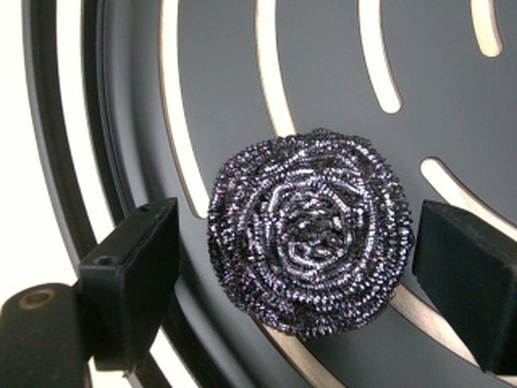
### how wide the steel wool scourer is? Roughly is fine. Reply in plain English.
Approximately 5 cm.

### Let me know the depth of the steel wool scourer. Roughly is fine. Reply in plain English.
9 cm.

